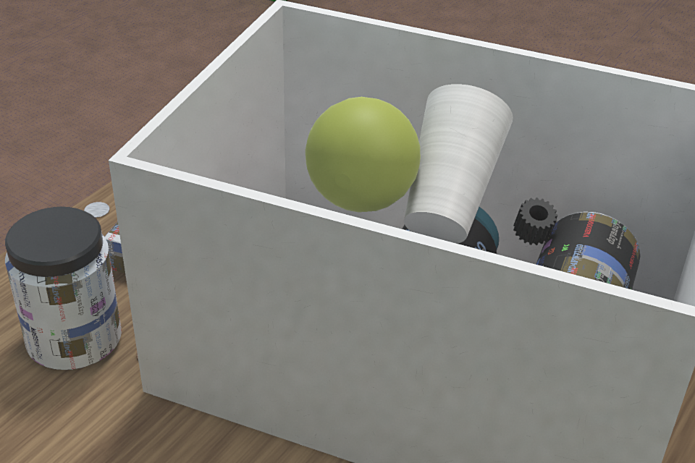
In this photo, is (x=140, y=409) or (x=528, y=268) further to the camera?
(x=140, y=409)

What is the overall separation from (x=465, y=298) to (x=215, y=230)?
169 mm

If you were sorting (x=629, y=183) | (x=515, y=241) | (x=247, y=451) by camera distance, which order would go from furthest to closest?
(x=515, y=241)
(x=629, y=183)
(x=247, y=451)

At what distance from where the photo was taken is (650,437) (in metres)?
0.613

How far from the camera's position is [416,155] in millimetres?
693

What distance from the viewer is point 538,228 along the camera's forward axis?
2.492 ft

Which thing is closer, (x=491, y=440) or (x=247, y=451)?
(x=491, y=440)

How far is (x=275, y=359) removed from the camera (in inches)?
27.74

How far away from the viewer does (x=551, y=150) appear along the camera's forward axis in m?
0.817

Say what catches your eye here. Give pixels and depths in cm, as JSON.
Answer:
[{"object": "jar", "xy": [63, 287], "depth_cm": 74.7}, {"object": "coin", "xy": [98, 209], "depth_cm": 97.0}]

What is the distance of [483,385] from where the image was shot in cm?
64.2

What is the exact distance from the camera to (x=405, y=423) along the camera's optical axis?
69.2 centimetres

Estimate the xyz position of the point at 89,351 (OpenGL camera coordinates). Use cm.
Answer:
(-20.5, -9.6, -79.5)

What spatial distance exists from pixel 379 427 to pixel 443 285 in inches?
5.89

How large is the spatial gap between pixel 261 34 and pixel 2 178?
188.4 centimetres

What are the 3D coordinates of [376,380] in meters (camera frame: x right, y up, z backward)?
(0.019, -0.101, -0.678)

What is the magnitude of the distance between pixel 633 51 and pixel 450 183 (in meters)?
2.615

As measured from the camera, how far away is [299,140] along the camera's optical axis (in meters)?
0.910
